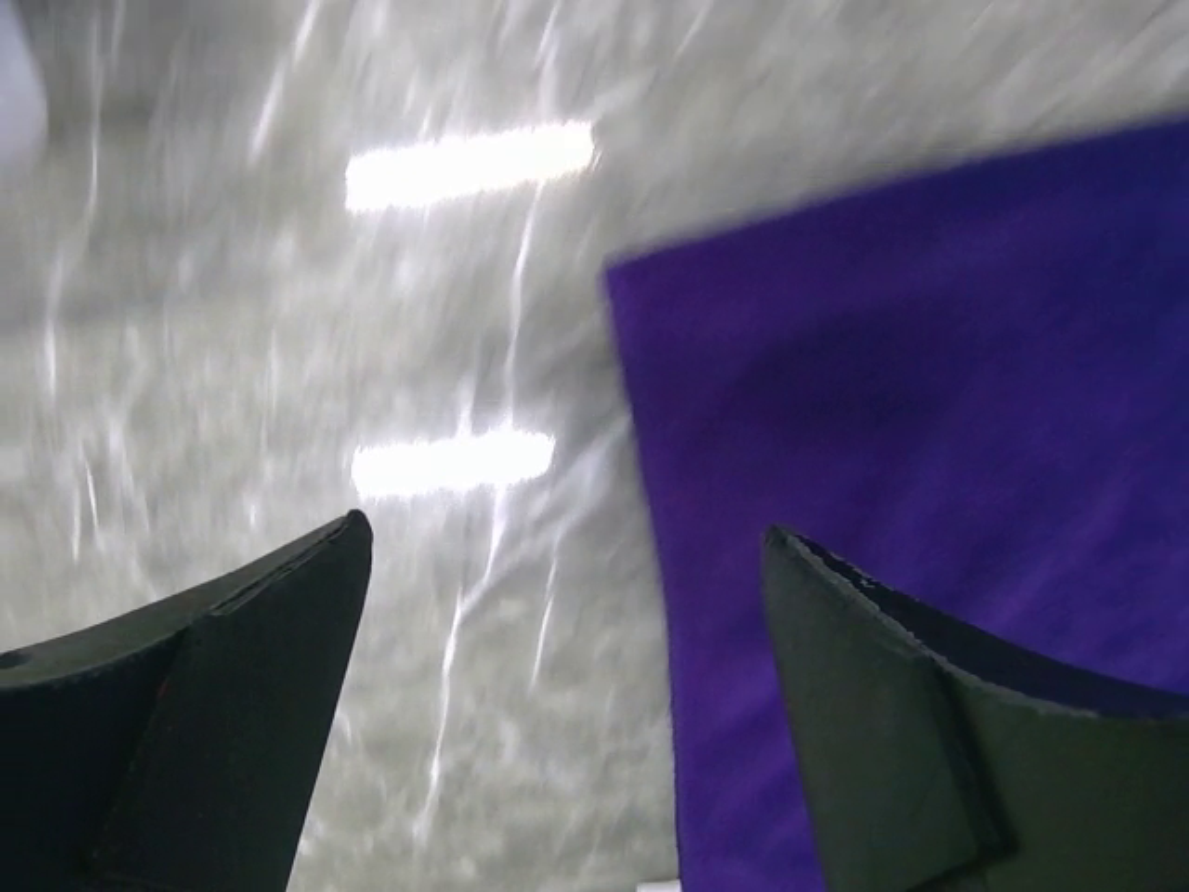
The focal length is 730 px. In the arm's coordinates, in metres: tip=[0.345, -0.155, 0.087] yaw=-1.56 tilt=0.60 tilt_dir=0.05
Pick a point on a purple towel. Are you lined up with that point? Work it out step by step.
Purple towel: at (926, 372)
Going straight down, the gripper lands at: (581, 441)
Error right in the picture ≈ 0.096 m
Error up in the picture ≈ 0.024 m
Picture right, in the arm's axes = (cos(yaw), sin(yaw)) = (cos(-1.56), sin(-1.56)) = (0.011, -1.000)
Picture up, in the arm's axes = (-sin(yaw), cos(yaw)) = (1.000, 0.011)
Move = error right × picture right + error up × picture up = 0.096 × (0.011, -1.000) + 0.024 × (1.000, 0.011) = (0.025, -0.096) m
Goal = tip + move = (0.345, -0.155) + (0.025, -0.096) = (0.370, -0.251) m
Distance to move = √(0.025² + (-0.096)²) = 0.099 m
Lined up (within 0.02 m)? 0.099 ≥ 0.02, so no
